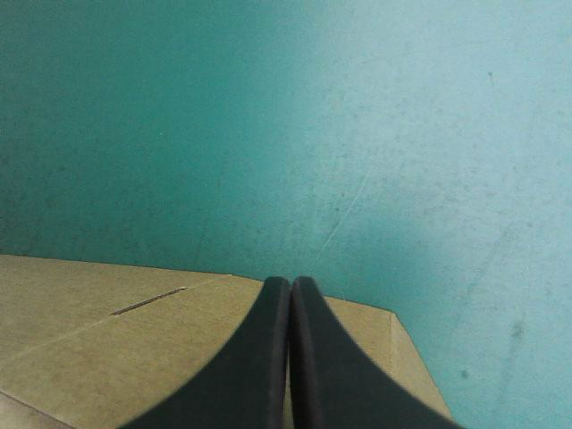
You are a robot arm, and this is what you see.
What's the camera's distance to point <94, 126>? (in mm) Point <94, 126> sits about 300 millimeters away.
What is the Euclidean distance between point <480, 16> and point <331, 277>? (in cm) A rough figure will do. About 17 centimeters, straight-line.
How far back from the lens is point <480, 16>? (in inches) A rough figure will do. About 10 inches from the camera.
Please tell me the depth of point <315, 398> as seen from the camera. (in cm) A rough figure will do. Around 7 centimeters.
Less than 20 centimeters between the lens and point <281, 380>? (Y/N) Y
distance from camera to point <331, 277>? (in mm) 264 millimeters, roughly.
